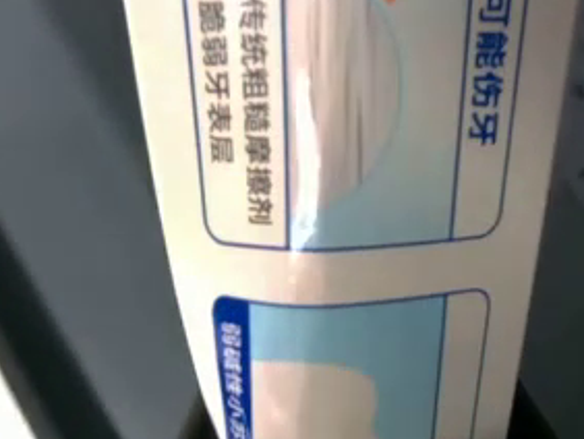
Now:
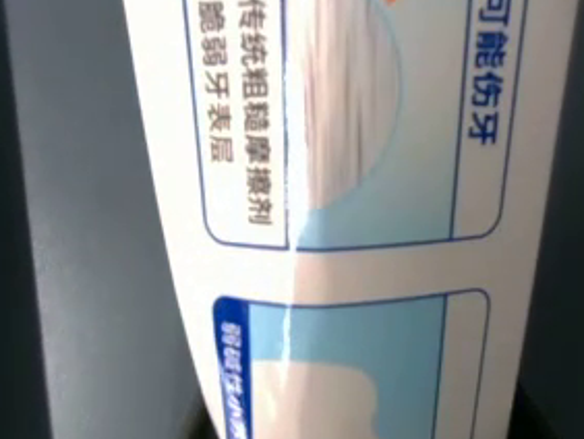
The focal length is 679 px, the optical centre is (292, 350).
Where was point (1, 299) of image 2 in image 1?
[32, 363]
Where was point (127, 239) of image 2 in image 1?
[103, 301]
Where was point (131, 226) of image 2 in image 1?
[103, 293]
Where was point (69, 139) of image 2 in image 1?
[49, 255]
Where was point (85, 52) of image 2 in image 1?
[46, 203]
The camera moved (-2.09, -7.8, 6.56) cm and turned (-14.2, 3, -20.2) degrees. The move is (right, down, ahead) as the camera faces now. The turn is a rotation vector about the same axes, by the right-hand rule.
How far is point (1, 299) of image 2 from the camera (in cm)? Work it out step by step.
Same point in image 1: (32, 363)
Lens distortion: small
With the camera's turn undone = (32, 363) rotated by (14.2, -3, 20.2) degrees = (21, 89)
Shift in y = 89 - 299 = -210 px
Pixels from centre = 89 - 350 = -261 px
Depth = (focal length * move down - pixels from centre * move ahead) / shift = (679 * (-7.8) - (-261) * 6.56) / (-210) = (-5296.2 - (-1712.16)) / (-210) = -3584.04 / (-210) = 17.1 cm
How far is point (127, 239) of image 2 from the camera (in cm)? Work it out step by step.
Same point in image 1: (103, 301)
Lens distortion: small
With the camera's turn undone = (103, 301) rotated by (14.2, -3, 20.2) degrees = (113, 51)
Shift in y = 51 - 239 = -188 px
Pixels from centre = 51 - 350 = -299 px
Depth = (focal length * move down - pixels from centre * move ahead) / shift = (679 * (-7.8) - (-299) * 6.56) / (-188) = (-5296.2 - (-1961.44)) / (-188) = -3334.76 / (-188) = 17.7 cm
